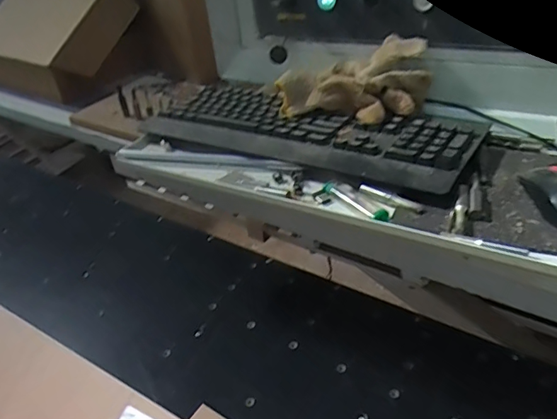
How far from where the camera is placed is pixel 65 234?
33.58 inches

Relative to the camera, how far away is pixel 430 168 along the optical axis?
0.49 meters

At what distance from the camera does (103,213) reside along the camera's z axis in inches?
34.92

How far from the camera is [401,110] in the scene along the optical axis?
1.916 feet

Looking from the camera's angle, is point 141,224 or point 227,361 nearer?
point 227,361

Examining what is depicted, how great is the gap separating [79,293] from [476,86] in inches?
26.15

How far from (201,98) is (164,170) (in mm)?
139

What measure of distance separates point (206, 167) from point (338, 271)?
137.0 cm

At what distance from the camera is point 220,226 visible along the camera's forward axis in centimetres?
223.1

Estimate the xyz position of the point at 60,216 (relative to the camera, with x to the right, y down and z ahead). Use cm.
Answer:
(-40.2, 1.3, 88.9)

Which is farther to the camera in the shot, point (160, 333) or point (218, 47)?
point (218, 47)

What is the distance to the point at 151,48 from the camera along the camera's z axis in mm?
999

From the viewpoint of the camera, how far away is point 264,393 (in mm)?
586

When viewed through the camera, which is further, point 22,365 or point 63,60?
point 63,60

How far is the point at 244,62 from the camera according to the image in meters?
0.73

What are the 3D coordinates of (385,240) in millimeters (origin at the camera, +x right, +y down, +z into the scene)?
(229, 67, 1032)

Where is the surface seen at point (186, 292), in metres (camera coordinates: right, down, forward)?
(-0.138, 0.125, 0.729)

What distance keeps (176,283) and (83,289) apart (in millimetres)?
163

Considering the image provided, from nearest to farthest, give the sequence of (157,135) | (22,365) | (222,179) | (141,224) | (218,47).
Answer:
(22,365) → (222,179) → (157,135) → (218,47) → (141,224)

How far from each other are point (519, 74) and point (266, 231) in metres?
1.01

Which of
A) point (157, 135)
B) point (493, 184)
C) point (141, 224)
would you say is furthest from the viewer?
point (141, 224)

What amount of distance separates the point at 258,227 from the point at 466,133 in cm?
103.2

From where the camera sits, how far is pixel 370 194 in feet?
1.65
